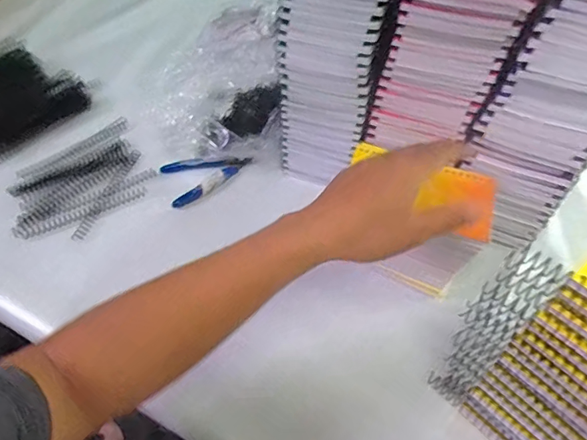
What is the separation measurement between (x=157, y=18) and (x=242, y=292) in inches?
24.91

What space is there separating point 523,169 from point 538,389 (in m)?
0.201

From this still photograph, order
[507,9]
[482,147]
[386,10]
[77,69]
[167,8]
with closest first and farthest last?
[507,9]
[386,10]
[482,147]
[77,69]
[167,8]

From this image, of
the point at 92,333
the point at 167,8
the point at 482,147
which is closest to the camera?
the point at 92,333

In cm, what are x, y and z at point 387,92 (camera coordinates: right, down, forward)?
(8.6, -12.1, 45.1)

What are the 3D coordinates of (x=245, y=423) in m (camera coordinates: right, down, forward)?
(-0.042, 0.169, 0.391)

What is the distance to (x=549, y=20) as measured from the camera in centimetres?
34.9

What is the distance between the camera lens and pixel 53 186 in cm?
55.4

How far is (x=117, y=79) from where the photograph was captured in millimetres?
701

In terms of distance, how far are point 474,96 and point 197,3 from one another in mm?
655

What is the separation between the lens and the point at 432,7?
1.211ft

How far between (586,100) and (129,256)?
45.2cm

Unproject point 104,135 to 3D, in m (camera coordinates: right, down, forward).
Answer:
(-0.265, -0.118, 0.617)

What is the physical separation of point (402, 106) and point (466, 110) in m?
0.056

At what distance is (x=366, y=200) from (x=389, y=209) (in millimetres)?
17

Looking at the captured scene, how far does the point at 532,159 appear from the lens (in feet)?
1.456

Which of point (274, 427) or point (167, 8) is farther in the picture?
point (167, 8)

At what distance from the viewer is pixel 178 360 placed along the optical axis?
325 millimetres

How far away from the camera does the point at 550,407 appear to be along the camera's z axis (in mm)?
344

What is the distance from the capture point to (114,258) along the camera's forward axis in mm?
511

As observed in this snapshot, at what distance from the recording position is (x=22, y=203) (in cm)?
53.4

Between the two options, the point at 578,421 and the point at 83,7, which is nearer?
the point at 578,421

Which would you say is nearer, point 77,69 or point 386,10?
point 386,10
